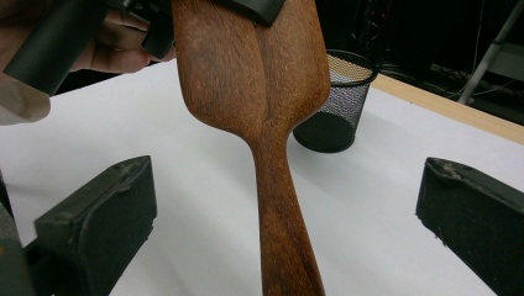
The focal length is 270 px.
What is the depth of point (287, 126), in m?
0.14
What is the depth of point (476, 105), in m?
1.59
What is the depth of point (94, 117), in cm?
38.8
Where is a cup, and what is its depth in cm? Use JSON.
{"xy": [324, 133], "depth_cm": 32.2}
